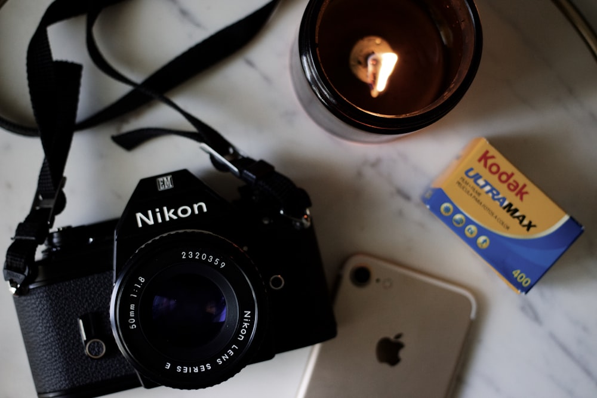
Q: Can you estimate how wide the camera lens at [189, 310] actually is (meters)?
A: around 0.058 meters
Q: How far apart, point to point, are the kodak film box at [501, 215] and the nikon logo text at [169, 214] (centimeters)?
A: around 14.4 centimeters
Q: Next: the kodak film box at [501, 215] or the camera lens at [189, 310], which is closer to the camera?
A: the camera lens
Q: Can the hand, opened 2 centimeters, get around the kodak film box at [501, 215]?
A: no
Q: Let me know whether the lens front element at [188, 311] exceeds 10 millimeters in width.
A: yes
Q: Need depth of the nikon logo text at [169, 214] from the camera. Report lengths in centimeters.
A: around 30.4 centimeters
